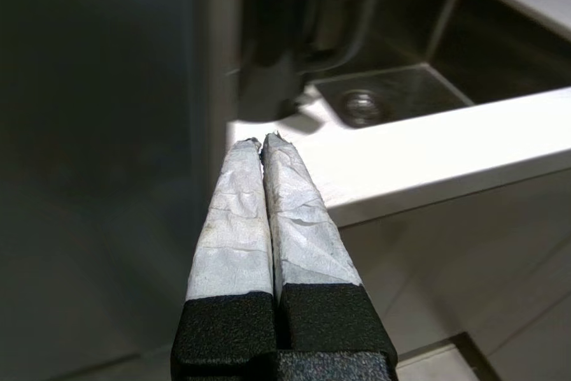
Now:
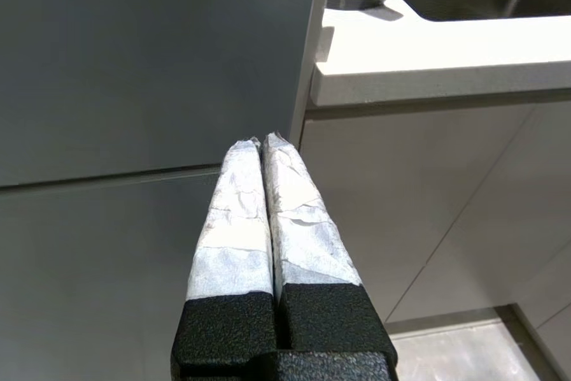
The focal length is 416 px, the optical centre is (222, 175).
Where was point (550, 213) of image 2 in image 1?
[488, 266]
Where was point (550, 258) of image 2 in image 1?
[493, 295]
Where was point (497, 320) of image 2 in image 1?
[451, 346]
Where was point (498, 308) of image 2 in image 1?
[453, 338]
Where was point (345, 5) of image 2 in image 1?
[258, 115]
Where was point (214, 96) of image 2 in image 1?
[109, 316]
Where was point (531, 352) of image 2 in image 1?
[485, 376]
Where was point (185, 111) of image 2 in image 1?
[78, 334]
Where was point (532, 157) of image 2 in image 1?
[466, 234]
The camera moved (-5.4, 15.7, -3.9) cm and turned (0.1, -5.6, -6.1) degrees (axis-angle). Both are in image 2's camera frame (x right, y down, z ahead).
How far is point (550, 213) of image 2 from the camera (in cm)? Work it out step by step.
Match in image 1: (488, 266)
Lens distortion: small
With the camera's turn undone = (488, 266) rotated by (-0.1, 5.6, 6.1) degrees = (537, 305)
Disparity in y = 305 - 213 = 92 px
Pixels from centre = 305 - 175 = 130 px
Depth = (focal length * move down - pixels from centre * move ahead) / disparity = (416 * 15.7 - 130 * (-3.9)) / 92 = (6531.2 - (-507)) / 92 = 7038.2 / 92 = 76.5 cm
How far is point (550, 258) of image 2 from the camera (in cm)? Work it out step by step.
Match in image 1: (493, 295)
Lens distortion: small
With the camera's turn undone = (493, 295) rotated by (-0.1, 5.6, 6.1) degrees = (539, 337)
Disparity in y = 337 - 258 = 79 px
Pixels from centre = 337 - 175 = 162 px
Depth = (focal length * move down - pixels from centre * move ahead) / disparity = (416 * 15.7 - 162 * (-3.9)) / 79 = (6531.2 - (-631.8)) / 79 = 7163 / 79 = 90.7 cm
